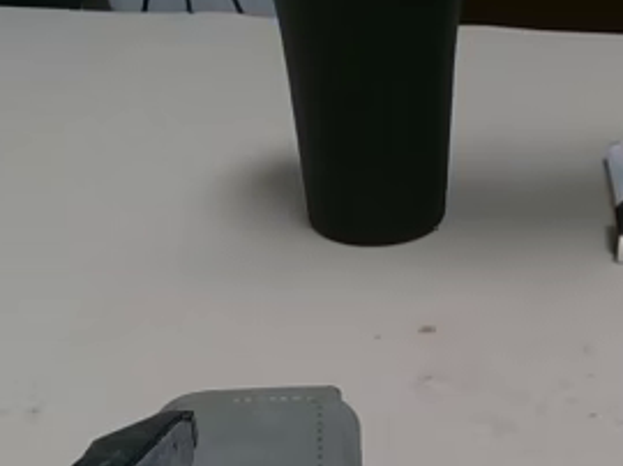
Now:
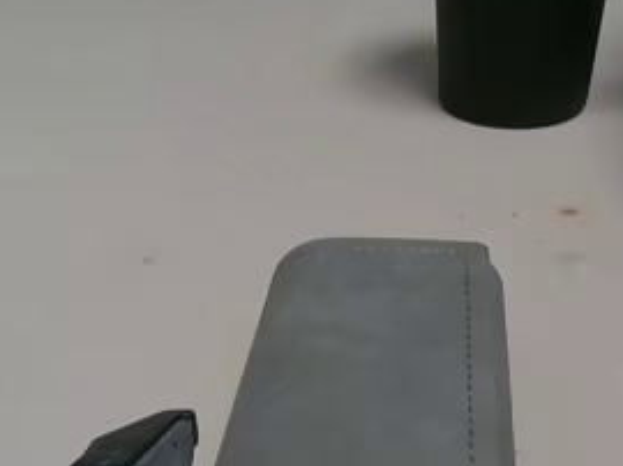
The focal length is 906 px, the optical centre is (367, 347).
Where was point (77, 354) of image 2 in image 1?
out of view
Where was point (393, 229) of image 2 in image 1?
[265, 361]
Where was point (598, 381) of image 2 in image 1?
out of view
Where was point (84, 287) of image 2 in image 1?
out of view
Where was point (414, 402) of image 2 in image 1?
out of view
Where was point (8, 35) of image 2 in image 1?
out of view
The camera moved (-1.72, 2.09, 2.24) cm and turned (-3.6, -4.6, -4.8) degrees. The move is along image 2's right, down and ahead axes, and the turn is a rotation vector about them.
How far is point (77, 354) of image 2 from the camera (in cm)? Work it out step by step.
Same point in image 1: out of view, so can't triangulate
Depth by eye ≈ 23.8 cm
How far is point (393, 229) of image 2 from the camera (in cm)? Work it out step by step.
Same point in image 1: (265, 361)
Lens distortion: small
With the camera's turn undone = (265, 361) rotated by (3.6, 4.6, 4.8) degrees = (340, 299)
Parallax in y = 299 − 229 = 70 px
Pixels from centre = 299 − 347 = -48 px
Depth = (focal length × move down − pixels from centre × move ahead) ÷ parallax = (906 × 2.09 − (-48) × 2.24) ÷ 70 = (1893.54 − (-107.52)) ÷ 70 = 2001.06 ÷ 70 = 28.6 cm
